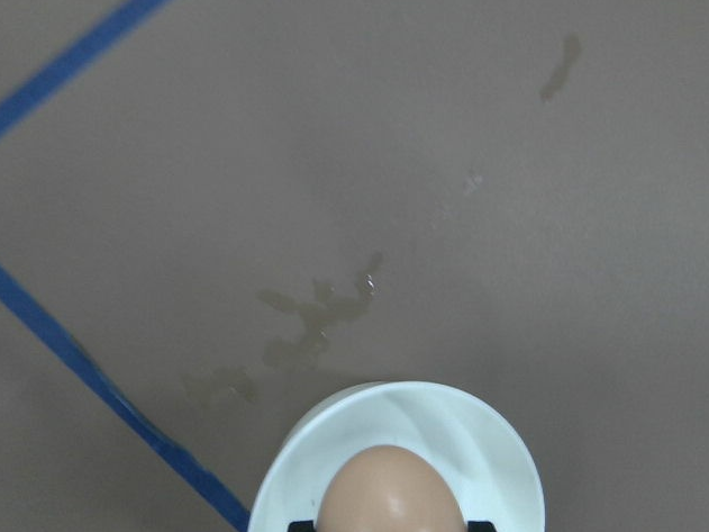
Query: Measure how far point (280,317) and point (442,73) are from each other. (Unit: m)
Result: about 0.156 m
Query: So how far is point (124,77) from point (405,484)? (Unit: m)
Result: about 0.221 m
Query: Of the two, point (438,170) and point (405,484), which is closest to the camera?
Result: point (405,484)
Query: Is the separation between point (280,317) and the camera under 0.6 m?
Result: yes
